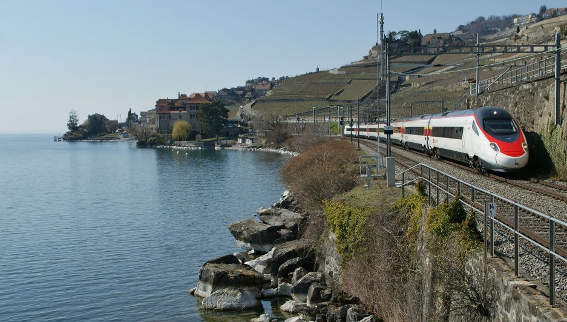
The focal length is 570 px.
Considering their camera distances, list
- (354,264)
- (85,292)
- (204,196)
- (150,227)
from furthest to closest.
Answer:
(204,196) > (150,227) > (85,292) > (354,264)

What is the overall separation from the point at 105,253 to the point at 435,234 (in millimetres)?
20070

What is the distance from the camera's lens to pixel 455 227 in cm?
1233

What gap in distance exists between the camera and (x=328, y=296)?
18.7 meters

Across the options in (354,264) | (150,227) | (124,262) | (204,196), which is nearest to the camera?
(354,264)

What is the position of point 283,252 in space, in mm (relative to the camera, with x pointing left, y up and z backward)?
(1, -3837, -23909)

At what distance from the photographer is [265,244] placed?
27.8 m

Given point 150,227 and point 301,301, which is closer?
point 301,301

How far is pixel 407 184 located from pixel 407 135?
79.2 feet

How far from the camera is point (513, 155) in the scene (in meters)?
22.5

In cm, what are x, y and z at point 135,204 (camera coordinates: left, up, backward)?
(1187, -351, -4536)

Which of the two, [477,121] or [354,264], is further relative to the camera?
[477,121]

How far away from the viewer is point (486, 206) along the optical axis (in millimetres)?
10514

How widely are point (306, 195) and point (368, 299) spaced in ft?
38.4

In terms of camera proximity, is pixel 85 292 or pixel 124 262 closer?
pixel 85 292

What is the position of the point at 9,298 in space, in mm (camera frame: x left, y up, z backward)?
(10560, -5315, -21888)

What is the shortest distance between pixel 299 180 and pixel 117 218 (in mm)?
15303

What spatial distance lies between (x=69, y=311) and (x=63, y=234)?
14.6 meters

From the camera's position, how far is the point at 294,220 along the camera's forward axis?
2930cm

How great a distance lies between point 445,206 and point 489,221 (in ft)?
3.87

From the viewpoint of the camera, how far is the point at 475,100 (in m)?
40.4

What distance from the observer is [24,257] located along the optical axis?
92.5ft

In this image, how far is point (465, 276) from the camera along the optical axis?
11.1 m
